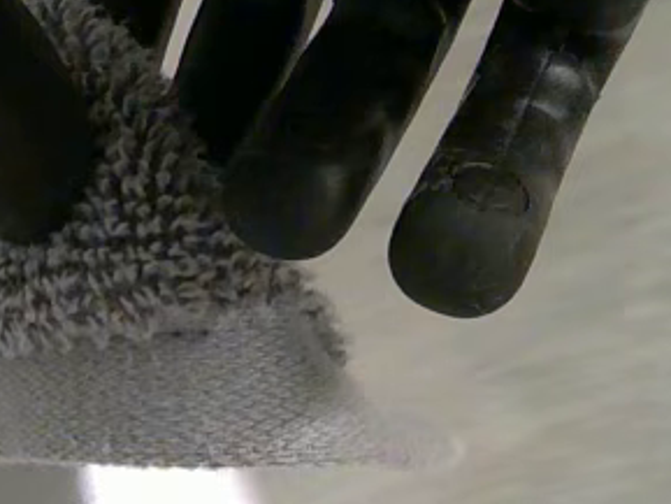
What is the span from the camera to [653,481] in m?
0.534

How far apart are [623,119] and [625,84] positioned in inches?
0.83

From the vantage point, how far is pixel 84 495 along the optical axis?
1.347 ft

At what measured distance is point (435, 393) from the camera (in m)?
0.580

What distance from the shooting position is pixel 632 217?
0.567 m

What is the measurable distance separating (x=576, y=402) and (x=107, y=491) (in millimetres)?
278

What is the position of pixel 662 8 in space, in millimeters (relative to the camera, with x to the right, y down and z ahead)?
(187, -141, 586)

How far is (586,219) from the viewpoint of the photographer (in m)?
0.574

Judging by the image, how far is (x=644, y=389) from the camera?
54.6cm

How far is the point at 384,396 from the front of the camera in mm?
590

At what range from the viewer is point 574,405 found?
555 millimetres

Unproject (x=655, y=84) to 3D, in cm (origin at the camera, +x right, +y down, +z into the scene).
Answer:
(18.2, -9.6, 57.8)

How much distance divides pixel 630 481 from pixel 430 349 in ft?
0.440

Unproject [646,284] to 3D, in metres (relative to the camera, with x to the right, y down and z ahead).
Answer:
(0.173, 0.020, 0.557)

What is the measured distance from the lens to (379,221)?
61.1 cm
